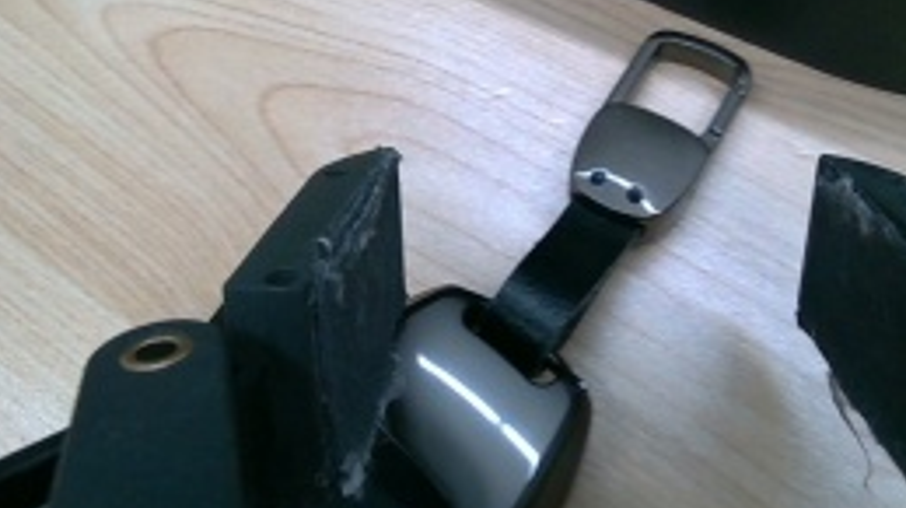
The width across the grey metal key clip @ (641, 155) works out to 20 mm.
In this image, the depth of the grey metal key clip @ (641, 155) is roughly 127 mm.
